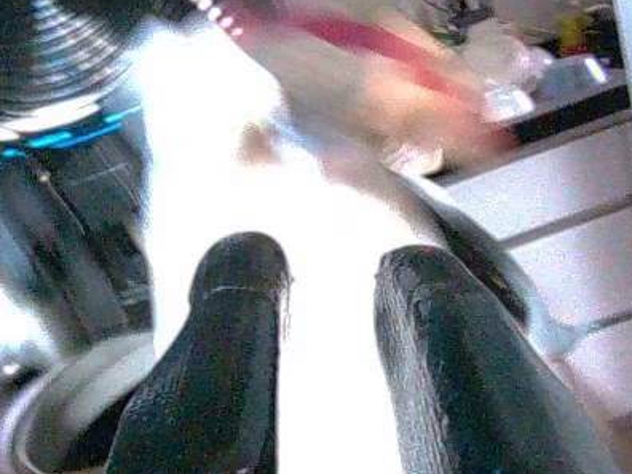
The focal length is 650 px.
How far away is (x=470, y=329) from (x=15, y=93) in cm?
81.3

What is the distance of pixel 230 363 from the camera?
2.65 inches

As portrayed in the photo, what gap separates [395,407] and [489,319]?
0.078 ft

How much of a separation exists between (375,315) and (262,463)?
4.9 cm

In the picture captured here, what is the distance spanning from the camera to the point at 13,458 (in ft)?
2.284

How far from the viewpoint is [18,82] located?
76.3 centimetres

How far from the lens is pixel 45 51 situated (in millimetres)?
766

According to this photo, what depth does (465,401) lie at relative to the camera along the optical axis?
0.064 meters

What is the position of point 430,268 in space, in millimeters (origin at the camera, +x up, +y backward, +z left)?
(-4, -91, -16)

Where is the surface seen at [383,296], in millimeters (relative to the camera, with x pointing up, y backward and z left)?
(-9, -103, -10)

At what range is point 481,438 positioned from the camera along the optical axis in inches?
2.39

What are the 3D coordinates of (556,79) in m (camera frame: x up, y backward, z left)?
(0.281, -1.147, -0.425)

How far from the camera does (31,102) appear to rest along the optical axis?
2.502 ft

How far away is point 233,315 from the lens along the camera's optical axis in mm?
75

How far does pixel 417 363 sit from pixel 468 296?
12 mm

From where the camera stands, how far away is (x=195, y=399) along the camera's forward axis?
63mm
